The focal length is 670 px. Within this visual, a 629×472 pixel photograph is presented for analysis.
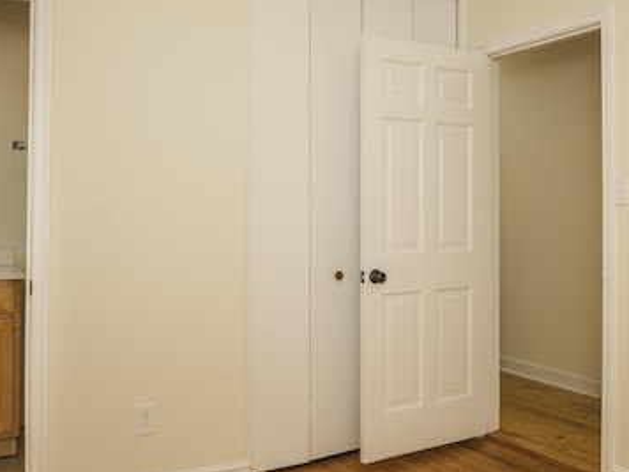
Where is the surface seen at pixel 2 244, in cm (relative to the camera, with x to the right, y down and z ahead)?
(-184, 5, 410)

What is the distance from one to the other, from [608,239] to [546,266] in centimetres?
192

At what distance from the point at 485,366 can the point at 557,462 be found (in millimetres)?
610

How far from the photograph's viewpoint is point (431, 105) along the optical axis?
3.42m

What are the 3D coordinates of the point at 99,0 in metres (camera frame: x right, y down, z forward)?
(-0.90, -0.99, 2.84)

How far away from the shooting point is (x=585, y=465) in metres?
3.25

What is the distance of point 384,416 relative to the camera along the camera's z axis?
333 cm

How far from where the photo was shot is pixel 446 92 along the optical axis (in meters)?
3.47

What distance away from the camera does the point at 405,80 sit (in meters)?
3.35

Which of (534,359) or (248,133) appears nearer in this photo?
(248,133)

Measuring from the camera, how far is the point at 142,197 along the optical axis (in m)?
2.94

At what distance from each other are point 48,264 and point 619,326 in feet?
8.09

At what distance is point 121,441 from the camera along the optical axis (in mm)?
2939

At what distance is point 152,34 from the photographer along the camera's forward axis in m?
2.94

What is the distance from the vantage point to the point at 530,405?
14.1ft

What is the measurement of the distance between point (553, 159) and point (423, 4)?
175 centimetres

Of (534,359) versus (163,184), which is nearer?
(163,184)

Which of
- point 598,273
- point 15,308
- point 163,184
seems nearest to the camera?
point 163,184

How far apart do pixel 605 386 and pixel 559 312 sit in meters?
1.79

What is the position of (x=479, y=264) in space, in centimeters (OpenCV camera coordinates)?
(91, 15, 361)

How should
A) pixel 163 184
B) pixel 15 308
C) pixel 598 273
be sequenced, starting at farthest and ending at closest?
pixel 598 273, pixel 15 308, pixel 163 184

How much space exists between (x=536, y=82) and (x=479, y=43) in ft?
4.59

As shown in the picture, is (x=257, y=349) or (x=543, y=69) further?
(x=543, y=69)
